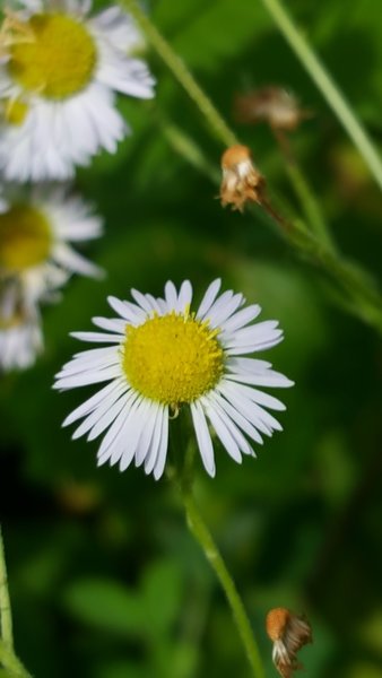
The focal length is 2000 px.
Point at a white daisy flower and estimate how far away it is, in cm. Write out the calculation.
Position in the image: (176, 375)
Opposite edges: (54, 387), (280, 339)
Apparent size = sqrt((280 - 54)^2 + (387 - 339)^2) = 231 px
Real size ≈ 1.8 cm
Depth = focal length * real size / apparent size = 2000 * 1.8 / 231 = 15.6 cm
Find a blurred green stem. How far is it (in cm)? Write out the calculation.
Position in the image: (303, 190)
Opposite edges: (271, 125), (330, 249)
Apparent size = sqrt((330 - 271)^2 + (249 - 125)^2) = 137 px
Real size ≈ 1.3 cm
Depth = focal length * real size / apparent size = 2000 * 1.3 / 137 = 19.0 cm
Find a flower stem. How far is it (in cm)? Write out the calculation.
Position in the image: (218, 563)
Opposite edges: (178, 443), (261, 676)
Apparent size = sqrt((261 - 178)^2 + (676 - 443)^2) = 247 px
Real size ≈ 1.9 cm
Depth = focal length * real size / apparent size = 2000 * 1.9 / 247 = 15.4 cm
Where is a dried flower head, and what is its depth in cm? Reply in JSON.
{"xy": [270, 109], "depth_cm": 19.4}
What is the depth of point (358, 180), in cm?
27.4
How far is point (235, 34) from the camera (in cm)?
22.8
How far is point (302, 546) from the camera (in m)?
0.244
